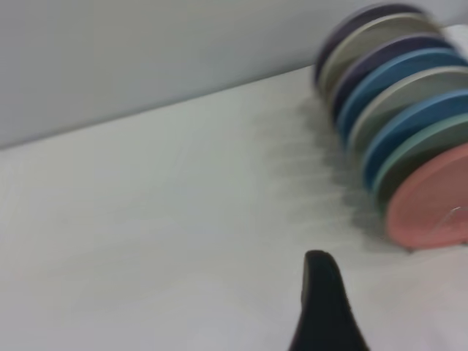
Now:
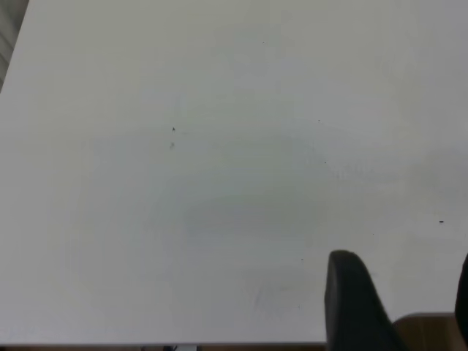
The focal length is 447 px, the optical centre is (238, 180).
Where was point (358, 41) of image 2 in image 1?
[184, 260]
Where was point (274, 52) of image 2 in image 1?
[100, 294]
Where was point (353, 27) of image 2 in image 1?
[176, 244]
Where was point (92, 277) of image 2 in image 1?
out of view
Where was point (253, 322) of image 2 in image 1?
out of view
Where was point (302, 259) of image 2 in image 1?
out of view
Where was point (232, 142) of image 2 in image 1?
out of view
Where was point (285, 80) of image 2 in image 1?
[118, 328]
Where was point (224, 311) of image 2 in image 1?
out of view
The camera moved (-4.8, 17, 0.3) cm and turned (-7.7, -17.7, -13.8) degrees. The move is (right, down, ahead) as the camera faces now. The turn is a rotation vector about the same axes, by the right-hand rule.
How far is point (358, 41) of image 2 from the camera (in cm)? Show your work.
In image 1: (184, 260)
Lens distortion: small
Corrected for the turn = (184, 260) rotated by (7.7, 17.7, 13.8) degrees = (312, 201)
Parallax in y = 201 − 41 = 160 px
Pixels from centre = 201 − 180 = 21 px
Depth = (focal length × move down − pixels from centre × move ahead) / parallax = (447 × 17 − 21 × 0.3) / 160 = (7599 − 6.3) / 160 = 7592.7 / 160 = 47.5 cm
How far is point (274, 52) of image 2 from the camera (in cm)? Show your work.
In image 1: (100, 294)
Lens distortion: small
Corrected for the turn = (100, 294) rotated by (7.7, 17.7, 13.8) degrees = (228, 210)
Parallax in y = 210 − 52 = 158 px
Pixels from centre = 210 − 180 = 30 px
Depth = (focal length × move down − pixels from centre × move ahead) / parallax = (447 × 17 − 30 × 0.3) / 158 = (7599 − 9) / 158 = 7590 / 158 = 48.0 cm
